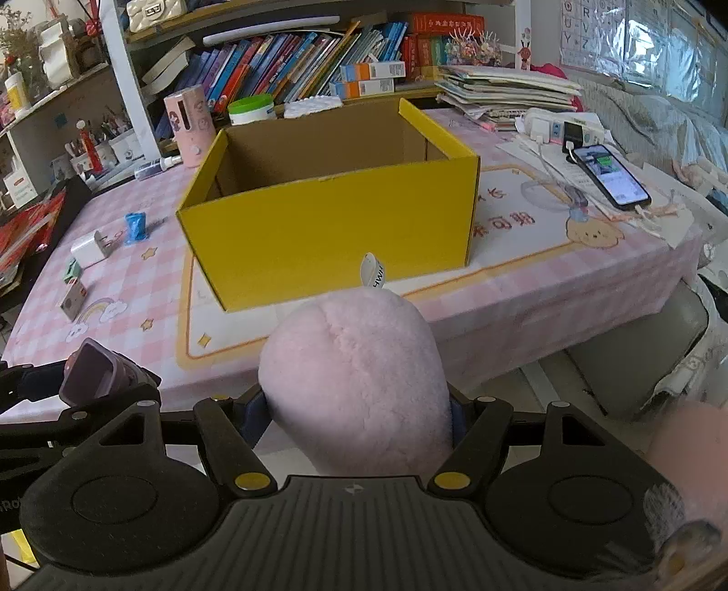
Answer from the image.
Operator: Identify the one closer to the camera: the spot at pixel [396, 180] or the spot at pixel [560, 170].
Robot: spot at pixel [396, 180]
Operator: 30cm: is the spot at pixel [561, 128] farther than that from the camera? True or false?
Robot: True.
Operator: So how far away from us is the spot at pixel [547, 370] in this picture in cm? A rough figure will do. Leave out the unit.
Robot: 103
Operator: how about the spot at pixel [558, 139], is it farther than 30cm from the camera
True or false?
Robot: True.
